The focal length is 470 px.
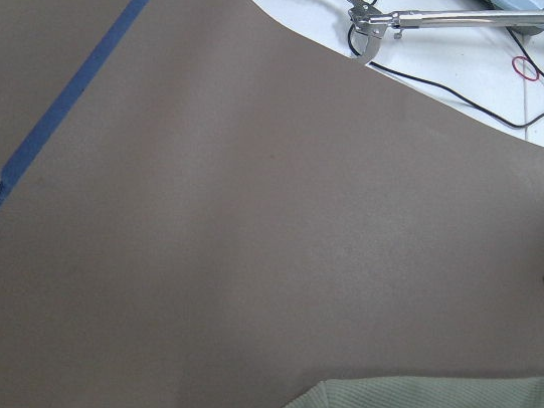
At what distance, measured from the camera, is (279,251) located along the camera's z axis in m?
0.260

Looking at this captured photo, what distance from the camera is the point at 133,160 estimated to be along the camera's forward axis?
25.7 cm

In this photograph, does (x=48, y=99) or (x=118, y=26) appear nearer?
(x=48, y=99)

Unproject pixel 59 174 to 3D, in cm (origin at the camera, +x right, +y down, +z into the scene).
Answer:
(-11.0, -1.5, 23.9)

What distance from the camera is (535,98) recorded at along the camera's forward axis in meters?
0.608

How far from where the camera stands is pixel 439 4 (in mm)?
642

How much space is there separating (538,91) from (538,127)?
6.5 centimetres

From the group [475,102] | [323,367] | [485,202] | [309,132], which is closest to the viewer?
[323,367]

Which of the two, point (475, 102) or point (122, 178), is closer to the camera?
point (122, 178)

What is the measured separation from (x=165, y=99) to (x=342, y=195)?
12.4 centimetres

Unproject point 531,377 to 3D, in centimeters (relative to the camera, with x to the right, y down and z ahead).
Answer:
(15.1, 10.1, 27.5)

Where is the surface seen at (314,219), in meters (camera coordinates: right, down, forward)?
(0.025, 0.009, 0.278)

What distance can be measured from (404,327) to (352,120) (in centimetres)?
14.3

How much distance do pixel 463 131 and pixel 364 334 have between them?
0.627 feet

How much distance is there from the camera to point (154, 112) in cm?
27.6

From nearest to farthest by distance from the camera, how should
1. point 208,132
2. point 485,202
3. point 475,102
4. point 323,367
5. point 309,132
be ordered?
point 323,367 → point 208,132 → point 309,132 → point 485,202 → point 475,102

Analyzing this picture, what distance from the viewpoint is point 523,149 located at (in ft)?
1.224

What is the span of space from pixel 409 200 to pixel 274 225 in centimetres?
10.0

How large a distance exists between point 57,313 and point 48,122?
0.106m

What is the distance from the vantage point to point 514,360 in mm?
278

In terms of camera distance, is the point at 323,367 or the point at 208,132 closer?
the point at 323,367

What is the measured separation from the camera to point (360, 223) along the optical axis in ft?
0.945

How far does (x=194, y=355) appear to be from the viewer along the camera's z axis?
8.63 inches
